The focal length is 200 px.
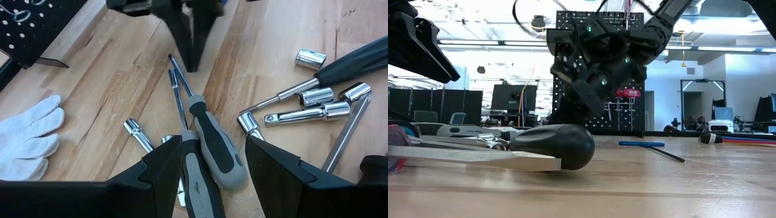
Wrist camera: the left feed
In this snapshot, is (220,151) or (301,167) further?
(220,151)

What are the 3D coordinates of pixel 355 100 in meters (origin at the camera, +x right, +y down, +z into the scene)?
(0.143, -0.009, 0.173)

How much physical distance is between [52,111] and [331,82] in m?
0.366

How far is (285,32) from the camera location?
0.813 feet

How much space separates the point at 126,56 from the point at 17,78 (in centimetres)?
25.1

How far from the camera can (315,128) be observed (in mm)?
182

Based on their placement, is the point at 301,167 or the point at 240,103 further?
the point at 240,103

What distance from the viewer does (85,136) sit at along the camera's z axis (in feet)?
0.852

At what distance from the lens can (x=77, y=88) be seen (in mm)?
315

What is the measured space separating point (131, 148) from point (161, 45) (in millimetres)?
165

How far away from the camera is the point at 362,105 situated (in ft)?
0.559

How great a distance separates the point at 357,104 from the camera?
0.568 feet

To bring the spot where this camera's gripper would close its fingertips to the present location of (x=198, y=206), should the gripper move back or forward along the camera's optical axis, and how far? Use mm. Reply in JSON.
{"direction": "forward", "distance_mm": 43}

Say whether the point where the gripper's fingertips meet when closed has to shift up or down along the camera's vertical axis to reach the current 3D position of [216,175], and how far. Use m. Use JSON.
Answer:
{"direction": "down", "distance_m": 0.035}

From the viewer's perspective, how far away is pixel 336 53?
0.213 meters

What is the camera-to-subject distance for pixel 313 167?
0.068 metres

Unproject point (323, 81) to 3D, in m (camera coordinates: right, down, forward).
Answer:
(0.123, -0.029, 0.187)

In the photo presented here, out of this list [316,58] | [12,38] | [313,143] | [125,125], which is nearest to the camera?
[313,143]

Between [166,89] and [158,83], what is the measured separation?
1.9 centimetres

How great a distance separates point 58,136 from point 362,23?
0.409 m

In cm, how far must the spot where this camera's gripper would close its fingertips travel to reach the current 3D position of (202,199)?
6.8

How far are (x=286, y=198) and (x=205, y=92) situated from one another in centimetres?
18.1

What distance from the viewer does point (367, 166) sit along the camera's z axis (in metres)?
0.146

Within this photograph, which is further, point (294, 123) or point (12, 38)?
point (12, 38)

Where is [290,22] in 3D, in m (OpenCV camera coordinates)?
(0.123, -0.114, 0.253)

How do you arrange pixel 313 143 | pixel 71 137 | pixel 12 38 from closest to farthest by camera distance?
1. pixel 313 143
2. pixel 71 137
3. pixel 12 38

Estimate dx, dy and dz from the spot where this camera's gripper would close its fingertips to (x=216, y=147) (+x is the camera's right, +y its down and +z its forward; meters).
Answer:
(0.008, 0.014, 0.065)
